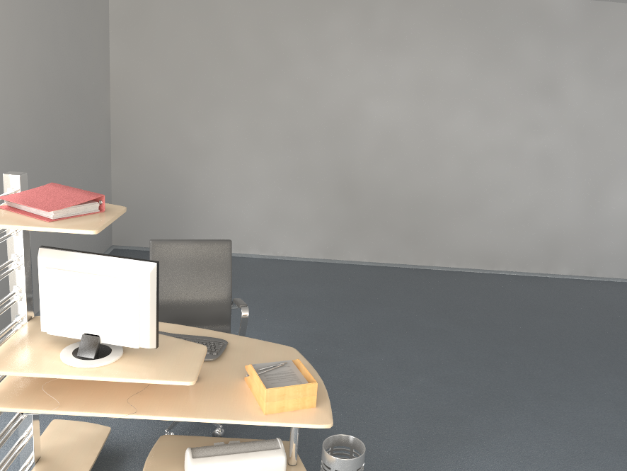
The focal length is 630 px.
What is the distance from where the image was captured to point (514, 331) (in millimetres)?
5496

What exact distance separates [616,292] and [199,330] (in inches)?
205

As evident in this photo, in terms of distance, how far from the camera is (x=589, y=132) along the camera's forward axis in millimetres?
6761

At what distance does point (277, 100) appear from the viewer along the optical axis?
6.66 m

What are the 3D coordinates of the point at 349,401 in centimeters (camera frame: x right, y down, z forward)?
(24, 110, 413)

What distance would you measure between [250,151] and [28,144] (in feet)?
8.24

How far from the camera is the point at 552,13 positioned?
6.45 meters

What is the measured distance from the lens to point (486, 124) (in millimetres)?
6731

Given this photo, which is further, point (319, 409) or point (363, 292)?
point (363, 292)

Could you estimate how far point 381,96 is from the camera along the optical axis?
21.8ft

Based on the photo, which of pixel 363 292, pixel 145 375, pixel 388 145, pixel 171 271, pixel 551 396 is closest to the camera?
pixel 145 375

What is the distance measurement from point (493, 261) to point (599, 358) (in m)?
2.19

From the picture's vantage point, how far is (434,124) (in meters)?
6.73

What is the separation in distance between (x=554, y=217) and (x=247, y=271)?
348 cm

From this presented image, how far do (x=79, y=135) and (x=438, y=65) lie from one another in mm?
3643

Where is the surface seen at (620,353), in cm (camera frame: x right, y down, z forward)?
(258, 99, 521)

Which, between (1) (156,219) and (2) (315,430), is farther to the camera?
(1) (156,219)

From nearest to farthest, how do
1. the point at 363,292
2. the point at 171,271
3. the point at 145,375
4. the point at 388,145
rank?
the point at 145,375, the point at 171,271, the point at 363,292, the point at 388,145

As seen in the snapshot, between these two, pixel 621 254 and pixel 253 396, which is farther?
pixel 621 254

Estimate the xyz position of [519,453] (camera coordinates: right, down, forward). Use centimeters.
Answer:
(122, 129, 368)

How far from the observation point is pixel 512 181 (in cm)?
689

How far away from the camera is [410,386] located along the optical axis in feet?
14.4

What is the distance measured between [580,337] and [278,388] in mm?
3860
